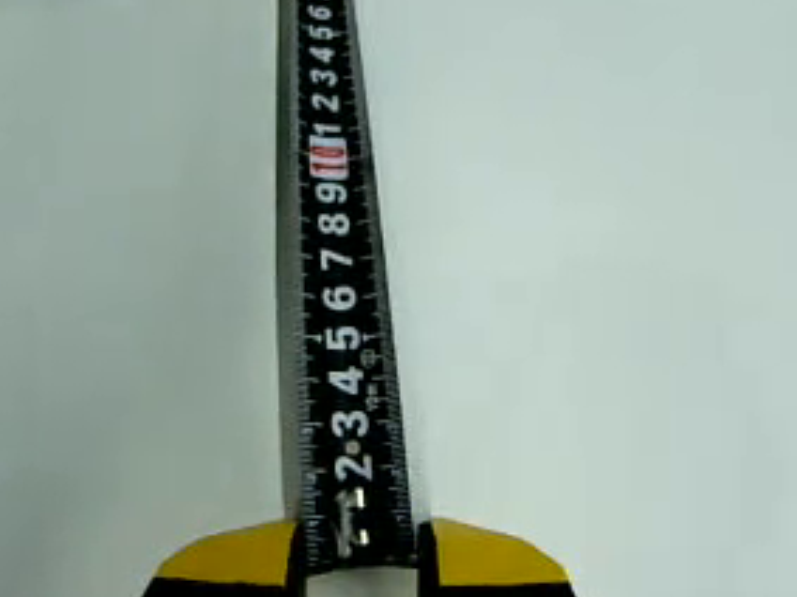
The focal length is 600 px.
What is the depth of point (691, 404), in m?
0.142
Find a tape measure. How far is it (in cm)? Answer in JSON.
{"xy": [344, 423], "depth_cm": 13.0}
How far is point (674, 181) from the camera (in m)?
0.173
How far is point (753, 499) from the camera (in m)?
0.130
